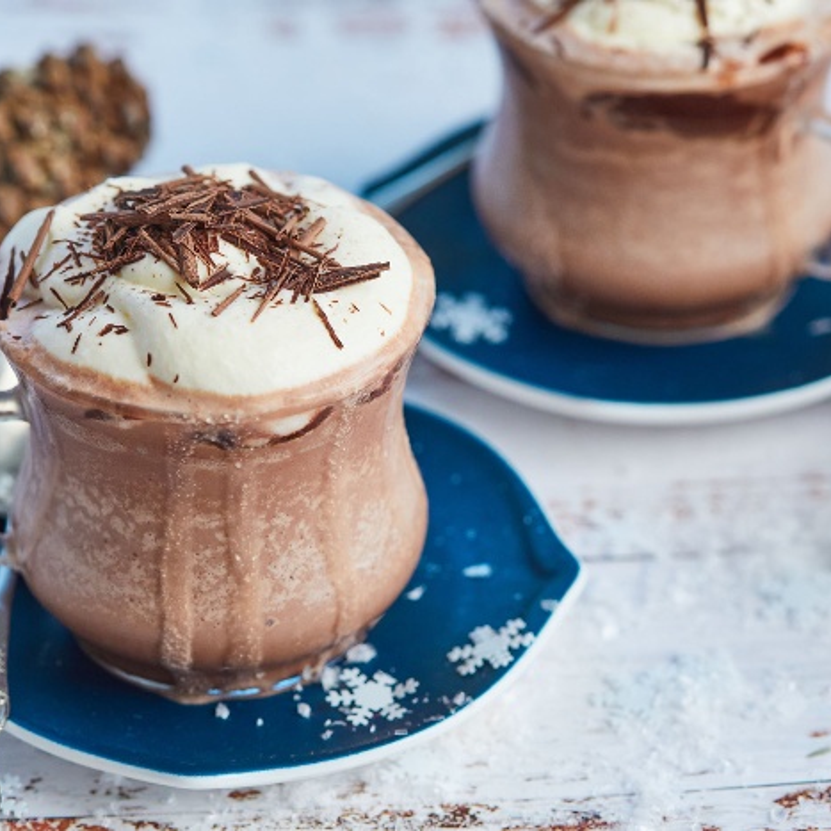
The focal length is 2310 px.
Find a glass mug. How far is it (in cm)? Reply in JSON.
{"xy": [198, 522], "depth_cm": 47.1}
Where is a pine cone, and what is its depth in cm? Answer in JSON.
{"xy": [4, 159], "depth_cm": 64.2}
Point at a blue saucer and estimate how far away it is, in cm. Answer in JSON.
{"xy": [319, 721], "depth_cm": 48.9}
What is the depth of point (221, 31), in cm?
80.0
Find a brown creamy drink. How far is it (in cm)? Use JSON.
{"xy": [214, 422], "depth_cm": 45.1}
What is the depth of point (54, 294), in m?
0.48
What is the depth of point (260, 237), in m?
0.48
